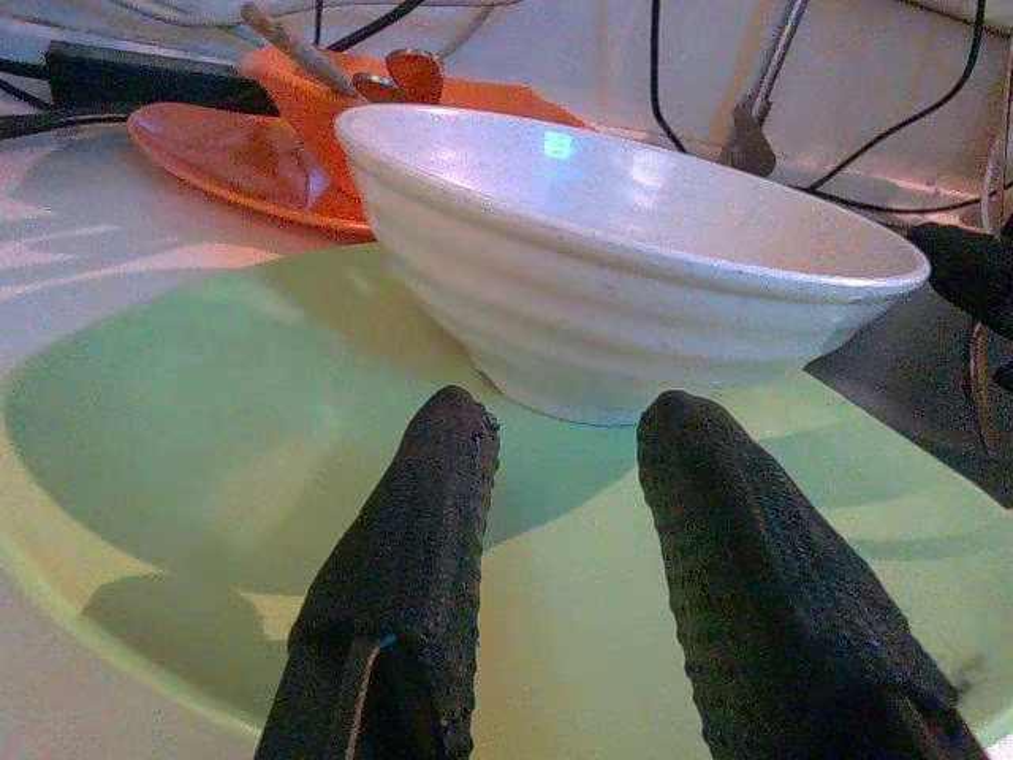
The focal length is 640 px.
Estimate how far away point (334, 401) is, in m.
0.174
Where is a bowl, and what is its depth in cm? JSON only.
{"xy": [632, 254], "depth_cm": 11.6}
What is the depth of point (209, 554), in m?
0.118
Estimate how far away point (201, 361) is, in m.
0.168
